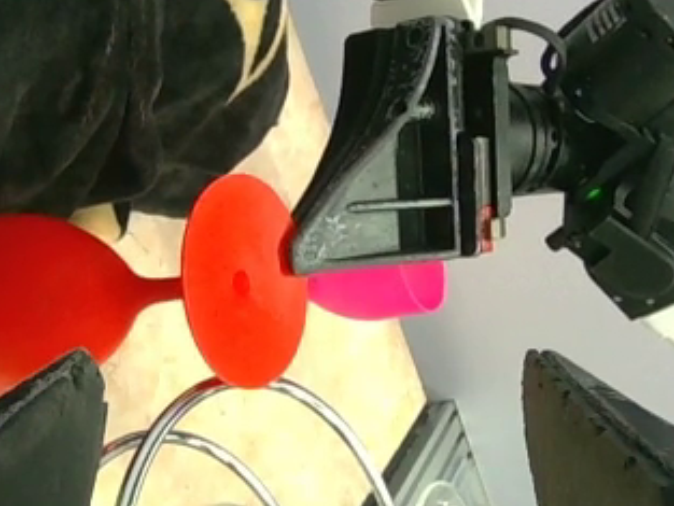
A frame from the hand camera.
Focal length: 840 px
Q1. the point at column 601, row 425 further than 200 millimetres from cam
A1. no

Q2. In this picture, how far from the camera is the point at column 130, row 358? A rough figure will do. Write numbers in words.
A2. five hundred eighty-three millimetres

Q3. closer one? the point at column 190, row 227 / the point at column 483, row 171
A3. the point at column 190, row 227

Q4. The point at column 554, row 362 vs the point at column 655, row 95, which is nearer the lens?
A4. the point at column 554, row 362

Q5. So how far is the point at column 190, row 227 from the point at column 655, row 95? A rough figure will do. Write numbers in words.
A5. two hundred twenty-nine millimetres

